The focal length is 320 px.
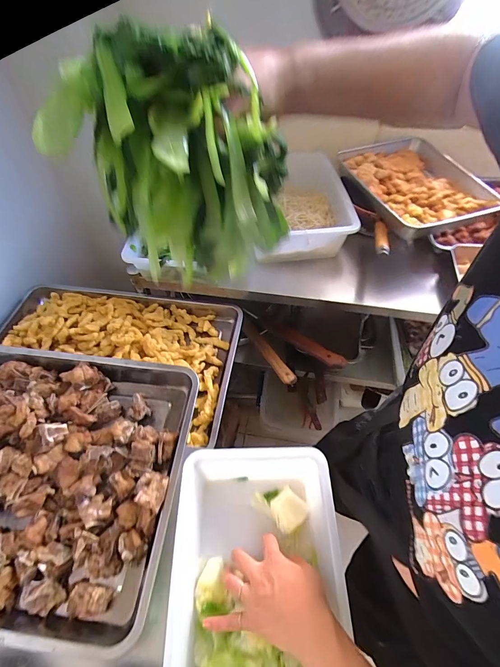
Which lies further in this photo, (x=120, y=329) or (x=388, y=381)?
(x=388, y=381)

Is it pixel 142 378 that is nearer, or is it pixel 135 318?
pixel 142 378

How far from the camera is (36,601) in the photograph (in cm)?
41.8

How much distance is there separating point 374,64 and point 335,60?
0.192 feet

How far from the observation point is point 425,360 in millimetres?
257

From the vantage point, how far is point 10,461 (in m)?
0.50

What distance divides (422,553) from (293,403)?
40.90 inches

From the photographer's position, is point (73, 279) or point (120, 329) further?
point (73, 279)

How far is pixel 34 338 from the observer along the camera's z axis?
0.74m

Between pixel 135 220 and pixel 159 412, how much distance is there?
438mm

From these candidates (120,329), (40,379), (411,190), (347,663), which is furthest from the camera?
(411,190)

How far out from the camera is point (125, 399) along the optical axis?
61.1cm

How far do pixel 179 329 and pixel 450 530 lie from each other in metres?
0.70

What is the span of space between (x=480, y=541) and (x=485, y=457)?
0.04m

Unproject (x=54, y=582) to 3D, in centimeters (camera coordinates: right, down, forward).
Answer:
(-26.2, 33.5, 43.5)

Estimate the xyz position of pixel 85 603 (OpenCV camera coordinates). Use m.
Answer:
(-0.206, 0.336, 0.404)

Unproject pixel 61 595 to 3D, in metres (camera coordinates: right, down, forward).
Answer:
(-0.252, 0.351, 0.434)

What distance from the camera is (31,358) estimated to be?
24.37 inches

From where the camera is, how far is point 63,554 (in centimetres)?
44.5

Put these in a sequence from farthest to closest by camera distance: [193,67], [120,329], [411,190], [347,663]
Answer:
[411,190] → [120,329] → [347,663] → [193,67]

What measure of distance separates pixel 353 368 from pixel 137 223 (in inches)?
36.82

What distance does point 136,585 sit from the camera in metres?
0.46

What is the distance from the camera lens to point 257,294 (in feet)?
2.60
